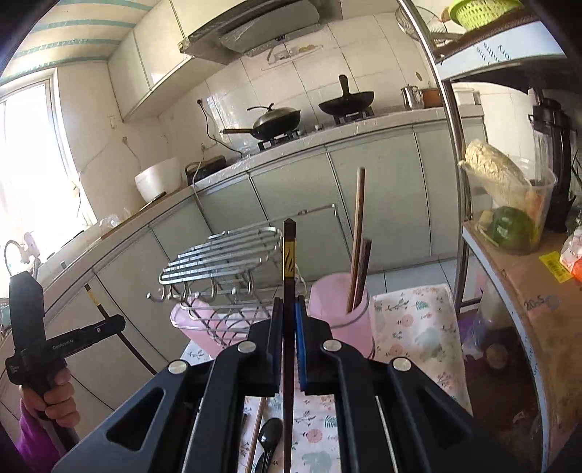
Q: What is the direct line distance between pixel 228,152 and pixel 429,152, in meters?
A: Approximately 1.383 metres.
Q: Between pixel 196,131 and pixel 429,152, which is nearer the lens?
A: Pixel 429,152.
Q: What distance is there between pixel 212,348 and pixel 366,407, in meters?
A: 0.313 metres
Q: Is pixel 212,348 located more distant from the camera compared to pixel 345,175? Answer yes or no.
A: No.
